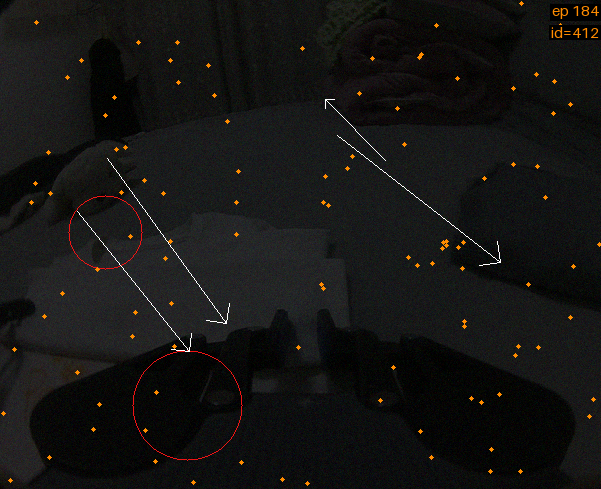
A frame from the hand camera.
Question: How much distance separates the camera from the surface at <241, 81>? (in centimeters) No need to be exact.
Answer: about 179 cm

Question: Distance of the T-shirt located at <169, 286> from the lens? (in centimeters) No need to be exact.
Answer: about 18 cm

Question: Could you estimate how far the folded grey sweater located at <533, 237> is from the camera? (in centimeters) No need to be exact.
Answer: about 15 cm

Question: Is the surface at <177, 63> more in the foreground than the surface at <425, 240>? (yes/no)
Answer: no

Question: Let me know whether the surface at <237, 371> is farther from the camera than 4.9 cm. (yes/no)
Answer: yes

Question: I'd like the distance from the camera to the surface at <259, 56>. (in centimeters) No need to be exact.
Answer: about 170 cm

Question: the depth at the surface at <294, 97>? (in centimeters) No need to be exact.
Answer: about 190 cm

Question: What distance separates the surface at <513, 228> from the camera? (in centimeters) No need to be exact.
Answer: about 17 cm

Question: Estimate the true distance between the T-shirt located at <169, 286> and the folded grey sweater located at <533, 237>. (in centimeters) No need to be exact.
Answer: about 27 cm

